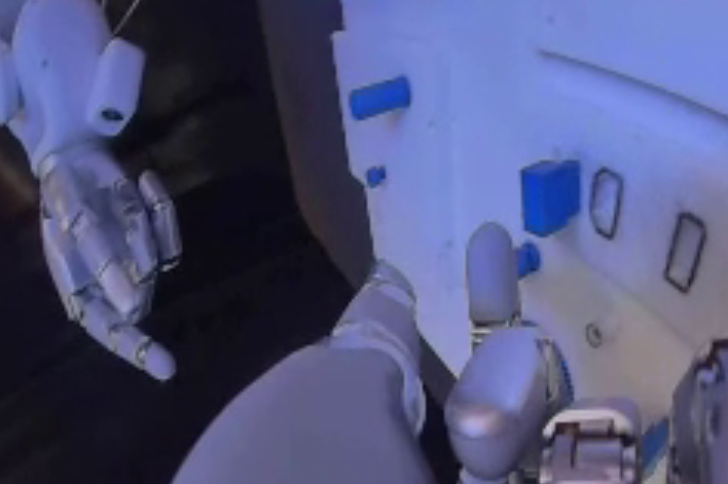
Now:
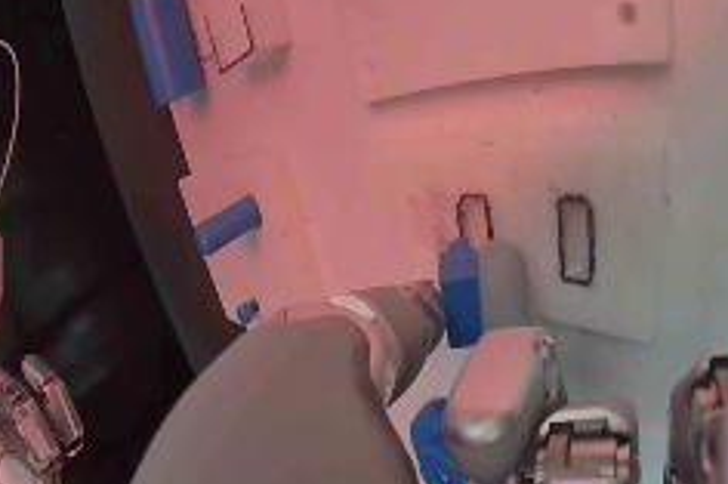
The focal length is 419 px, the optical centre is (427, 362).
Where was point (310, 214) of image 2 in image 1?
[457, 116]
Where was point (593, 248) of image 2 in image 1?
[697, 265]
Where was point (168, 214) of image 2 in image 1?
[311, 58]
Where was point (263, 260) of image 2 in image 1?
[403, 139]
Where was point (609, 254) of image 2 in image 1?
[708, 276]
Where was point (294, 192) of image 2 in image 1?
[448, 91]
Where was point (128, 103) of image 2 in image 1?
out of view
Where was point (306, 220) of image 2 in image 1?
[453, 120]
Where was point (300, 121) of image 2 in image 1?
[470, 33]
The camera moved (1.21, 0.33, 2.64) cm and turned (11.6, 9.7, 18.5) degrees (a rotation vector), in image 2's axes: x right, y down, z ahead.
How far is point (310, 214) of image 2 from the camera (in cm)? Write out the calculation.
In image 1: (457, 116)
Lens distortion: too large to triangulate
Depth by eye: about 21.6 cm
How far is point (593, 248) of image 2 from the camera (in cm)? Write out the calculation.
In image 1: (697, 265)
Lens distortion: too large to triangulate
Depth by eye: about 12.2 cm
